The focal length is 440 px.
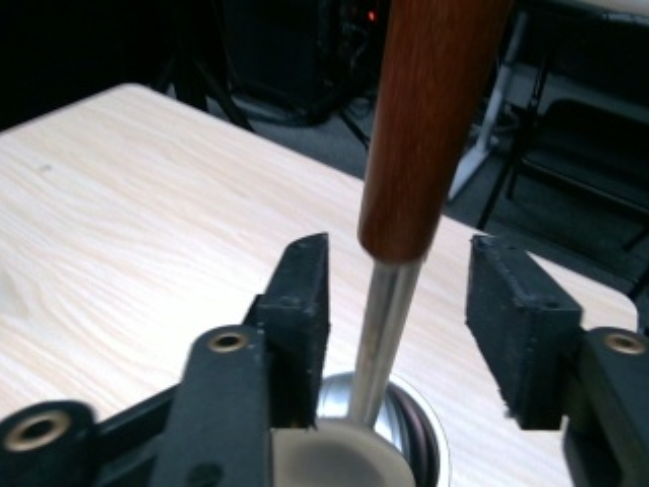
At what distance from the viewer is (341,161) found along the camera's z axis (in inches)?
66.22

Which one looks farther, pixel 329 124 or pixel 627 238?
pixel 329 124

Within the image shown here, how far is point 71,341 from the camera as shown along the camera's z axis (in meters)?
0.405

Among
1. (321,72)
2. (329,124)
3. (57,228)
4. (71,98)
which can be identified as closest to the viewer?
(57,228)

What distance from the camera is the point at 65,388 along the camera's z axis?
0.374 meters

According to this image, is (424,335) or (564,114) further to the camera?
(564,114)

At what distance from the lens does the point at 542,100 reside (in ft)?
3.948

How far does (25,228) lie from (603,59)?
972 millimetres

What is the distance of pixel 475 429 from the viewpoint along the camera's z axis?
35.2cm

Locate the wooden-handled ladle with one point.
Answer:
(420, 132)

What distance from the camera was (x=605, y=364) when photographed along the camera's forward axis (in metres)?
0.061

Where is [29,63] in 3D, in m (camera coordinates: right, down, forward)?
(-0.714, -0.438, 1.132)

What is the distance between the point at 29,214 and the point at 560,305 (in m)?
0.580

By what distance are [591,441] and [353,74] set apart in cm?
192.7

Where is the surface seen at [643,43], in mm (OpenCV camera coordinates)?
(564, -354, 726)

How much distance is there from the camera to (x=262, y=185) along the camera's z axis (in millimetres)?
570

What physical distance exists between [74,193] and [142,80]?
44.53 inches

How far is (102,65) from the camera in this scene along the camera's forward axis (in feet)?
4.400
